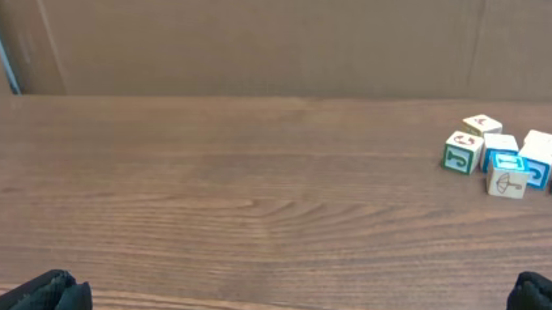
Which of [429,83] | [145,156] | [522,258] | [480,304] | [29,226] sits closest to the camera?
[480,304]

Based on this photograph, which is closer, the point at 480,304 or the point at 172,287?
the point at 480,304

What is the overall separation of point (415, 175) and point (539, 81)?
0.289 metres

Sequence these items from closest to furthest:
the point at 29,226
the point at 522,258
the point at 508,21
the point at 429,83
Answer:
the point at 522,258
the point at 29,226
the point at 508,21
the point at 429,83

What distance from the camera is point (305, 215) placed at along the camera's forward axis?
384 mm

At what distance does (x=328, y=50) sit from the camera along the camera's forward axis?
1.935 feet

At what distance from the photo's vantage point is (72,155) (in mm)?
513

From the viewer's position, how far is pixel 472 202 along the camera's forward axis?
384 millimetres

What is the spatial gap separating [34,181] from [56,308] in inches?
17.09

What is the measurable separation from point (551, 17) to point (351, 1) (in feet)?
0.827

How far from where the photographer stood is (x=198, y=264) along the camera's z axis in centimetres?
33.9

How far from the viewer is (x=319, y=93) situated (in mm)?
628

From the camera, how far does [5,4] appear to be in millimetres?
642

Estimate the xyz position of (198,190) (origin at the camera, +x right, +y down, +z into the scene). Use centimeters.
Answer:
(-7.8, 3.5, 43.1)

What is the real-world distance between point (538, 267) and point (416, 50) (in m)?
0.344

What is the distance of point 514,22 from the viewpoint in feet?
1.744

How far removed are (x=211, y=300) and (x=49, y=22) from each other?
0.543 meters

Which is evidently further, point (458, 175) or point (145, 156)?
point (145, 156)

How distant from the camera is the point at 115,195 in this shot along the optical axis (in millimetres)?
431

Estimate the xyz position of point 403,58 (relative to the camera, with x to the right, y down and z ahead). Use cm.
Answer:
(17.6, -13.3, 57.9)

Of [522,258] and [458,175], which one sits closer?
[522,258]

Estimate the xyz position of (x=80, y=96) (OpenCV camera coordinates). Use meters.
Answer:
(-0.319, -0.096, 0.695)

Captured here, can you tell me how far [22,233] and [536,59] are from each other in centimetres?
63.2
